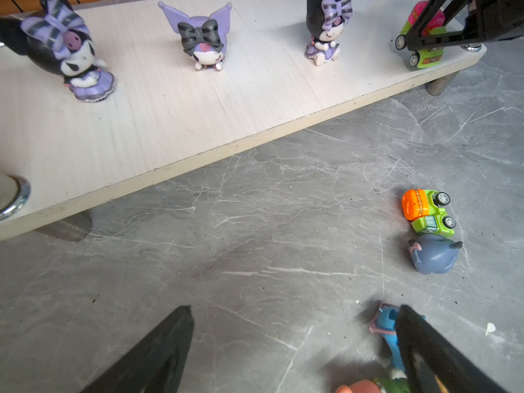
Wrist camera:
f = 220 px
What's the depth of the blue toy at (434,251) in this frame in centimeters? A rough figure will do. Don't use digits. nineteen centimetres
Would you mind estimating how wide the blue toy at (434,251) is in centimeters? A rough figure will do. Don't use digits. four centimetres
